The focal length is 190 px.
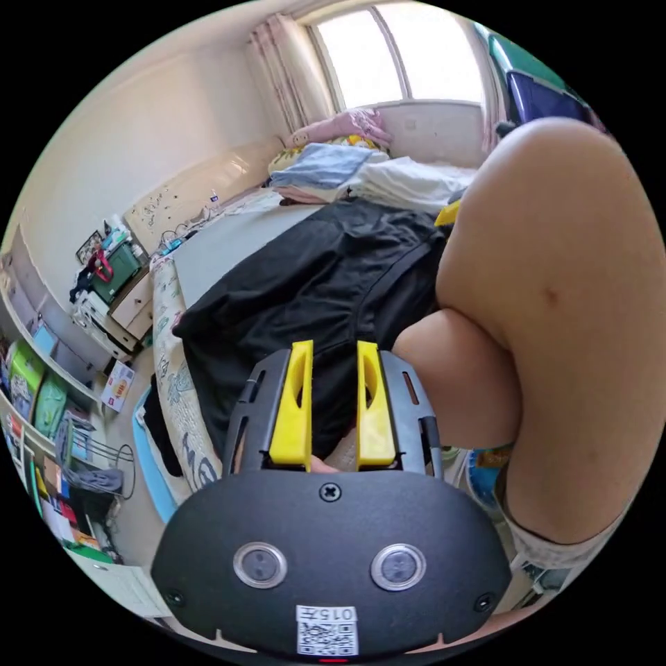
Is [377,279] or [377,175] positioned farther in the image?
[377,175]

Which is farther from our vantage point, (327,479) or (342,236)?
(342,236)

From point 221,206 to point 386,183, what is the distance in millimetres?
2207

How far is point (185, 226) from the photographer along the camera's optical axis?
1.380m

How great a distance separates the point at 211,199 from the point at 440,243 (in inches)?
88.87

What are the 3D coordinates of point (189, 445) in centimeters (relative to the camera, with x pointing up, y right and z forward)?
(-15.3, -21.2, 20.9)

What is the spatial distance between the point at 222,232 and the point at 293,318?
100.8cm

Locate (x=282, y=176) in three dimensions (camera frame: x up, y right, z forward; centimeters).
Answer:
(76.1, -24.8, 70.2)

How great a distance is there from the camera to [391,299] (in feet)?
0.904

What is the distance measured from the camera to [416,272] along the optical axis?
11.89 inches

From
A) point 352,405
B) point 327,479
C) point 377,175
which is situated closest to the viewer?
point 327,479

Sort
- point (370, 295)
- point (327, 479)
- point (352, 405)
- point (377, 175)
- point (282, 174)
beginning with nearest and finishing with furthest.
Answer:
1. point (327, 479)
2. point (352, 405)
3. point (370, 295)
4. point (377, 175)
5. point (282, 174)

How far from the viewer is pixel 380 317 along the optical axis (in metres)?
0.259

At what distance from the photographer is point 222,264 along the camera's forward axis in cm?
53.4

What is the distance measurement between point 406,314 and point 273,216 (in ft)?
2.552

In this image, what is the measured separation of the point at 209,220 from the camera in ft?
4.933

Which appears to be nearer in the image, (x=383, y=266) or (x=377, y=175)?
(x=383, y=266)

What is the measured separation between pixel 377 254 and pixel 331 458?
0.318 m

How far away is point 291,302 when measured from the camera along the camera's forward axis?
0.963ft

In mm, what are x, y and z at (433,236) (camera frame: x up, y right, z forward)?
(202, 194, 323)

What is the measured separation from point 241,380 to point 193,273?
616 mm

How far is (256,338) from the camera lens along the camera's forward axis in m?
0.262

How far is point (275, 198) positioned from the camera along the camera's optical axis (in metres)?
1.059
